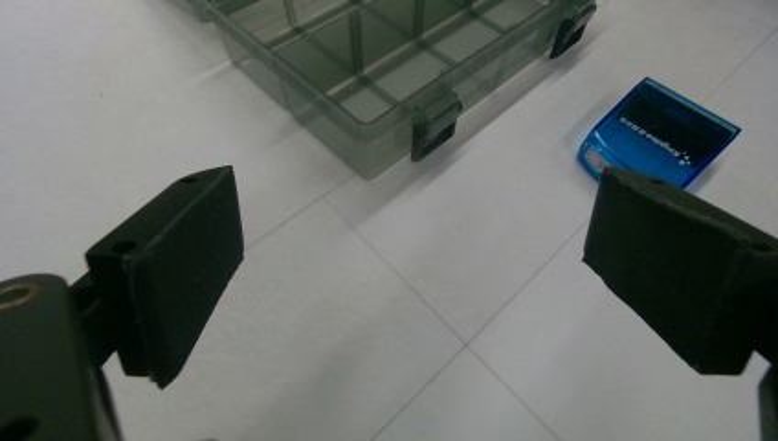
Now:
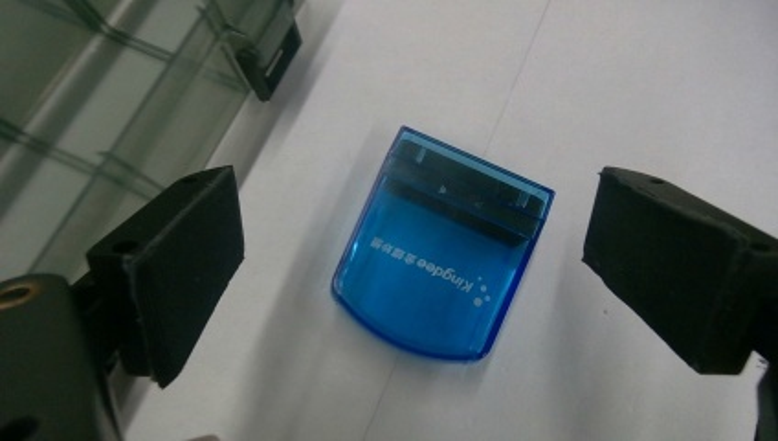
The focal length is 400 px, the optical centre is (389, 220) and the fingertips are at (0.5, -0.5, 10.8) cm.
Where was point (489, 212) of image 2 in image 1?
[694, 128]
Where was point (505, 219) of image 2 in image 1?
[704, 134]
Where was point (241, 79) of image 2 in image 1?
[549, 41]
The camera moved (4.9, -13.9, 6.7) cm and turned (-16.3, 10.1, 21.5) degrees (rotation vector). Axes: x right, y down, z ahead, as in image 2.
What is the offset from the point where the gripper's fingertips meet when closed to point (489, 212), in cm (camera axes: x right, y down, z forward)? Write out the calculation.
In image 1: (694, 128)
Lens distortion: small
With the camera's turn undone = (694, 128) rotated by (16.3, -10.1, -21.5) degrees = (555, -86)
Shift in y = -86 - 212 = -298 px
Pixels from centre = -86 - 220 = -306 px
Depth = (focal length · move down - pixels from centre · move ahead) / shift = (400 · (-13.9) - (-306) · 6.7) / (-298) = (-5560 - (-2050.2)) / (-298) = -3509.8 / (-298) = 11.8 cm
Right of the camera = (x - centre x) · depth / focal length = (489 - 389) · 11.8 / 400 = 3.0 cm
Down from the camera = (y - centre y) · depth / focal length = (212 - 220) · 11.8 / 400 = -0.2 cm
Offset = (right, down, depth) - fingertips = (3.0, -0.2, 11.8) - (0.5, -0.5, 10.8) = (2.5, 0.3, 1.0) cm
Would closing now pinch that exact spot? maybe
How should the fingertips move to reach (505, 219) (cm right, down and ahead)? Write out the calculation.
In image 1: (704, 134)
Lens distortion: small
With the camera's turn undone = (704, 134) rotated by (16.3, -10.1, -21.5) degrees = (565, -82)
Shift in y = -82 - 219 = -301 px
Pixels from centre = -82 - 220 = -302 px
Depth = (focal length · move down - pixels from centre · move ahead) / shift = (400 · (-13.9) - (-302) · 6.7) / (-301) = (-5560 - (-2023.4)) / (-301) = -3536.6 / (-301) = 11.7 cm
Right of the camera = (x - centre x) · depth / focal length = (505 - 389) · 11.7 / 400 = 3.4 cm
Down from the camera = (y - centre y) · depth / focal length = (219 - 220) · 11.7 / 400 = 0.0 cm
Offset = (right, down, depth) - fingertips = (3.4, 0.0, 11.7) - (0.5, -0.5, 10.8) = (2.9, 0.5, 0.9) cm
Would closing now pinch that exact spot? maybe
